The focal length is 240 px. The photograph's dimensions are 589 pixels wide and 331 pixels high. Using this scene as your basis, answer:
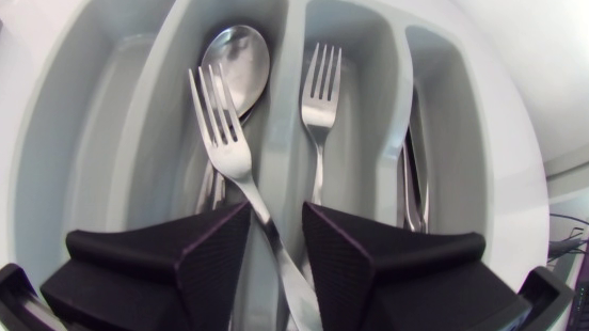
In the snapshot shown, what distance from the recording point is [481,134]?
0.407ft

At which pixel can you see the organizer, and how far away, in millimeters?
(86, 146), 125 millimeters

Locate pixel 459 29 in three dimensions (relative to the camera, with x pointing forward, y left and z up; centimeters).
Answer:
(23.9, -23.4, 17.9)

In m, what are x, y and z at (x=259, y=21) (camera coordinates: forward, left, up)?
(0.134, 0.021, 0.091)

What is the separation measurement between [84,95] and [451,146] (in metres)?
0.263

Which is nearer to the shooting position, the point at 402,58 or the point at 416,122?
the point at 402,58

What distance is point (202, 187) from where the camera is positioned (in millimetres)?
131

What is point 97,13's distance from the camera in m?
0.101

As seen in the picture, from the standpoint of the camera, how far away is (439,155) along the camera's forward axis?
154 millimetres

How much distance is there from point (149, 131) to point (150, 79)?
23 millimetres

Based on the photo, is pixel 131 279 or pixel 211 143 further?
pixel 211 143

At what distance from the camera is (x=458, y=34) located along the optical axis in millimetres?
233

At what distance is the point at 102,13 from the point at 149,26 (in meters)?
0.041

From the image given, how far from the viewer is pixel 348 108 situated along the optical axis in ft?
0.508

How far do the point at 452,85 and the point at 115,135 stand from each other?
0.779ft

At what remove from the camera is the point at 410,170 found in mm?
151

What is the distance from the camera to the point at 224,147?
0.120 m

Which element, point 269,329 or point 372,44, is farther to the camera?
point 372,44
